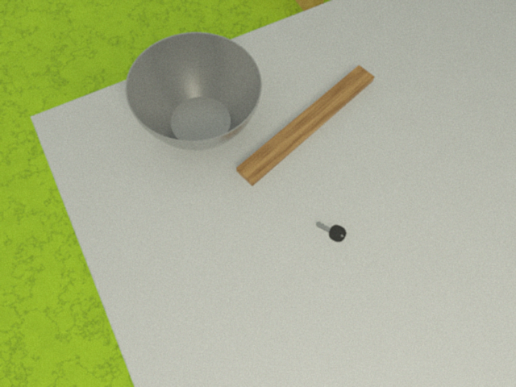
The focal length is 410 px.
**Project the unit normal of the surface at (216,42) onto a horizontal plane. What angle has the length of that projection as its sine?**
about 80°

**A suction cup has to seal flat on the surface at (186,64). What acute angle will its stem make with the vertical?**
about 63°

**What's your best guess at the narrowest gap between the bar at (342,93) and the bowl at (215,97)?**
about 4 cm

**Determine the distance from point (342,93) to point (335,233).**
about 22 cm

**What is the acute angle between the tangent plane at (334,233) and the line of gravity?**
about 89°

